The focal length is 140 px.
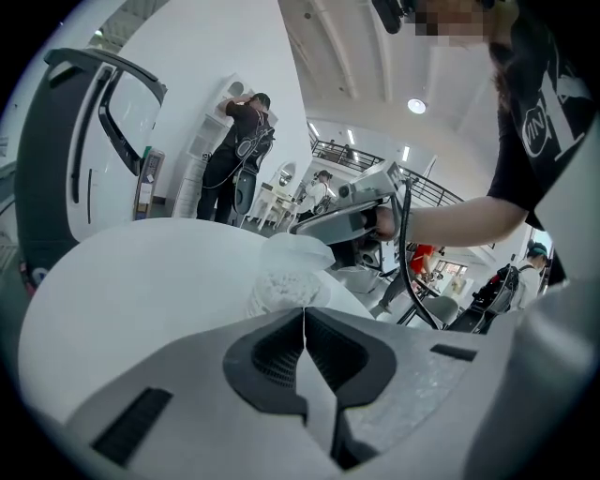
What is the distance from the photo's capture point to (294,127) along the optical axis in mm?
2481

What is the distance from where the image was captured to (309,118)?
5.368 meters

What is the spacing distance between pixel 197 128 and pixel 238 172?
3.000 feet

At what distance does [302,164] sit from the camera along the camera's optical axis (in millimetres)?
3357

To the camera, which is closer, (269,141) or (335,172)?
(269,141)

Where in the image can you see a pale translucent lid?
[302,248]

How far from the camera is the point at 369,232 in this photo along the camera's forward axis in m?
0.175

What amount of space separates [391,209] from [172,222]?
0.371 metres

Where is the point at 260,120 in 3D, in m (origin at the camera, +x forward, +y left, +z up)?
(1.069, 0.393, 1.098)

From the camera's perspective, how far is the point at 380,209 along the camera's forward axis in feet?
0.533

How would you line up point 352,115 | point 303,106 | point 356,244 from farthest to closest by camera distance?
1. point 352,115
2. point 303,106
3. point 356,244

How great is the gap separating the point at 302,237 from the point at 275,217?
10.825 feet

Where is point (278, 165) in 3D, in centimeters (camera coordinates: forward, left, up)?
(275.6, 49.0, 152.1)

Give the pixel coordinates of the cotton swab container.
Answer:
(278,289)

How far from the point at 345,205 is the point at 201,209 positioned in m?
1.493

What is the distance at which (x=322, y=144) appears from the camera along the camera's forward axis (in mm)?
5518

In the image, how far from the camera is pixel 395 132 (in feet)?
13.757

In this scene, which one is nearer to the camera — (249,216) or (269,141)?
(269,141)

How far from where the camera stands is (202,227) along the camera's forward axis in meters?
0.274
